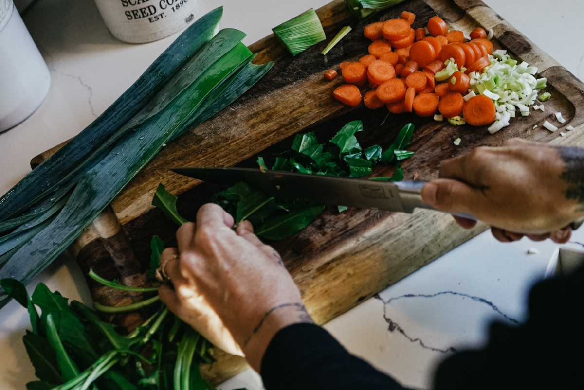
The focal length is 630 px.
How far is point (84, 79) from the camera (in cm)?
75.7
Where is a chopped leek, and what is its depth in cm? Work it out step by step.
Pixel: (300, 32)
Opposite edges: (280, 41), (320, 24)
Size in pixels = √((320 − 280)² + (41 − 24)²) = 43 px
True size ≈ 4.7 cm
Distance = focal length × true size ÷ size in pixels = 630 × 4.7 ÷ 43 = 68.9 cm
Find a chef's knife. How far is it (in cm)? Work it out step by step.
Pixel: (320, 188)
Opposite edges: (170, 169), (474, 219)
Size in pixels = √((474 − 170)² + (219 − 169)²) = 308 px
True size ≈ 25.5 cm
Distance = focal length × true size ÷ size in pixels = 630 × 25.5 ÷ 308 = 52.2 cm
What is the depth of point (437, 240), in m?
0.543
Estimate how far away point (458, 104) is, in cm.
59.7
